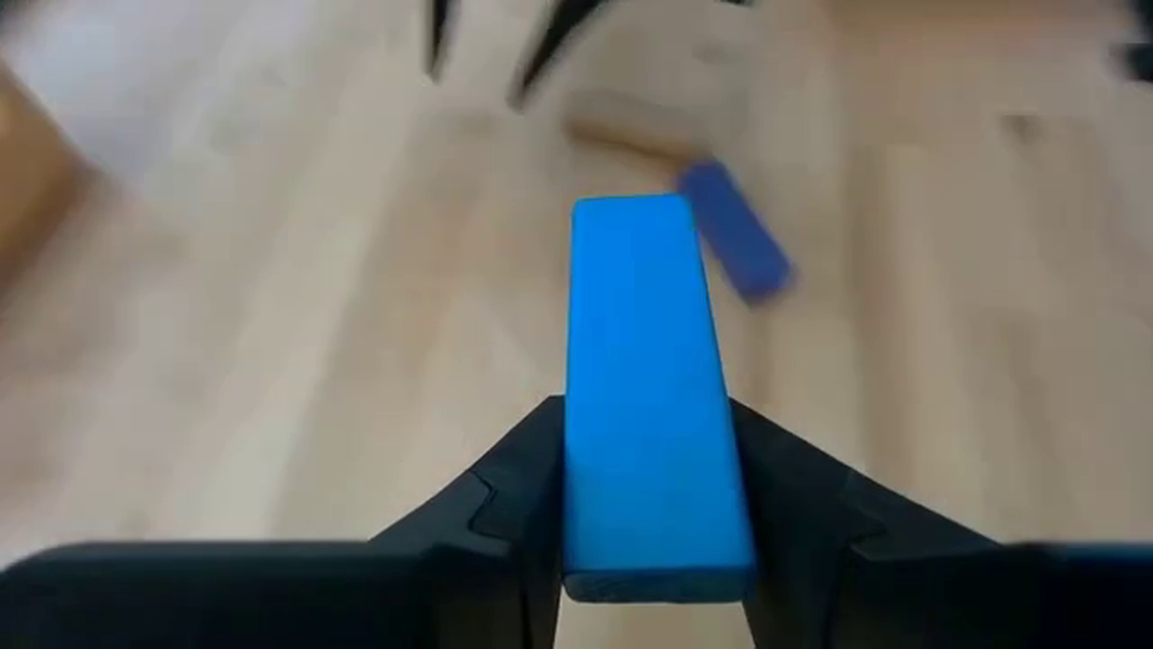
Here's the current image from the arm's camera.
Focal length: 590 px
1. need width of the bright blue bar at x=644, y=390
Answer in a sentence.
My estimate is 2.5 cm.
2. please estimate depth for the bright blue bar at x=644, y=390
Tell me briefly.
About 9.0 cm.
